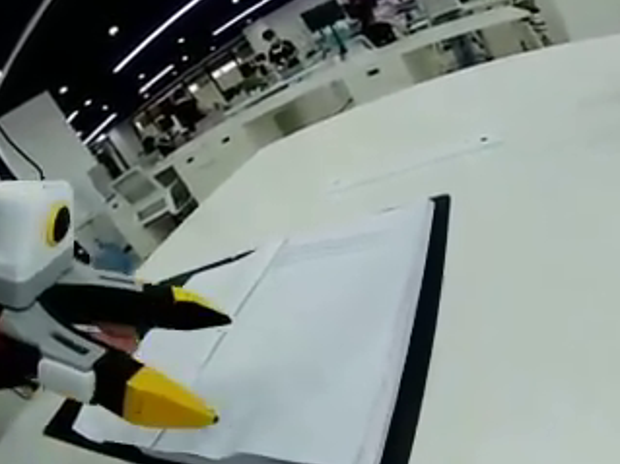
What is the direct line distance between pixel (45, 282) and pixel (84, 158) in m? About 4.997 m
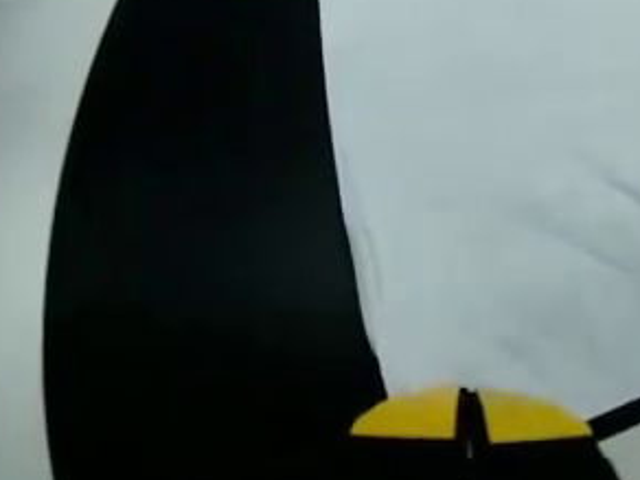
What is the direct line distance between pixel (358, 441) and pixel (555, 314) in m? About 0.075 m
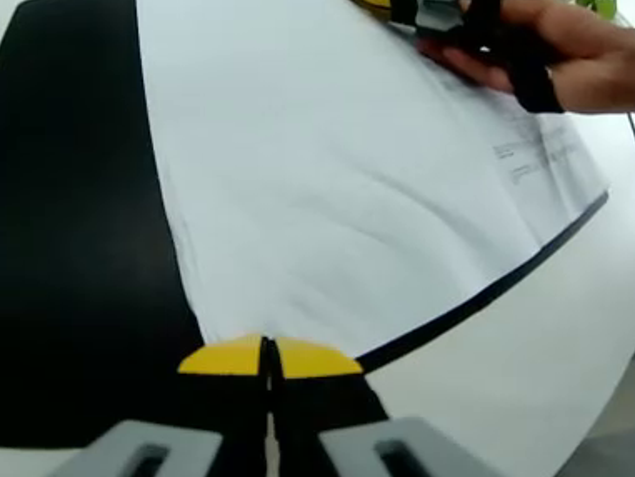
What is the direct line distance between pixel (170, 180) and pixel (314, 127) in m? About 0.079 m
